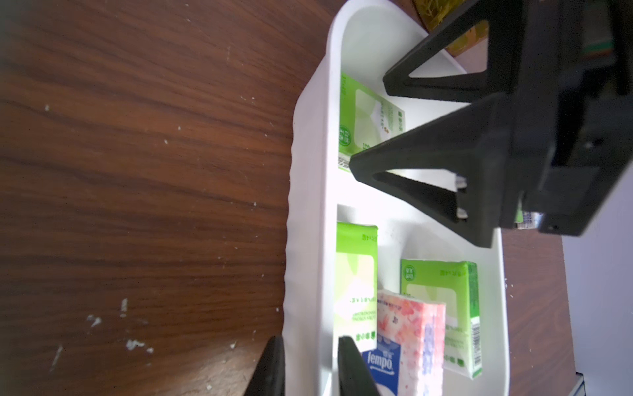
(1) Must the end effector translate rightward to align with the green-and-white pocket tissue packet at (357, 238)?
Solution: yes
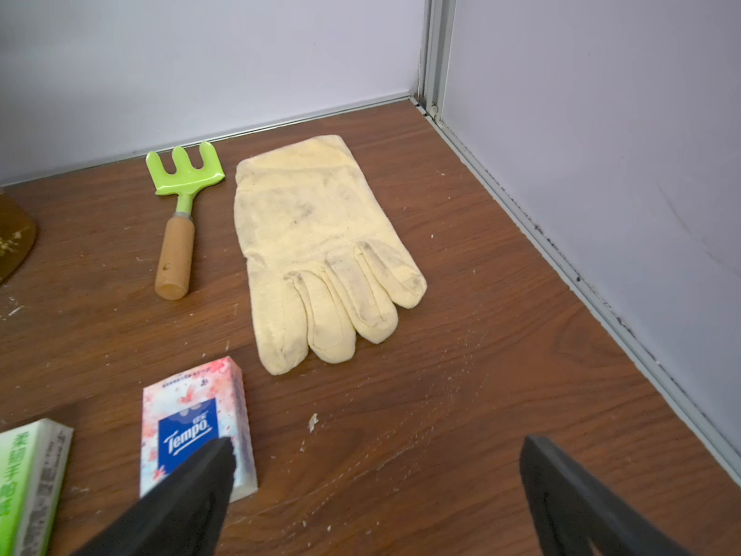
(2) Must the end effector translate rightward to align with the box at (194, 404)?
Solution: no
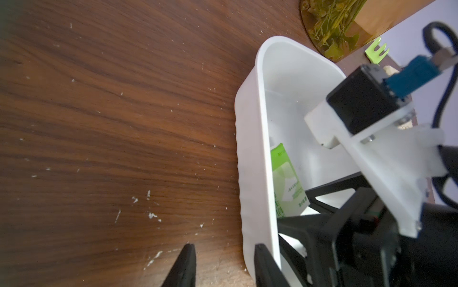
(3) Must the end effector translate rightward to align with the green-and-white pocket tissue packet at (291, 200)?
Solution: yes
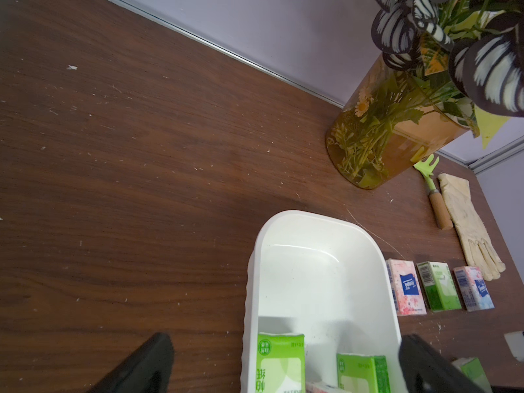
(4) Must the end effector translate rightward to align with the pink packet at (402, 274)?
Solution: yes
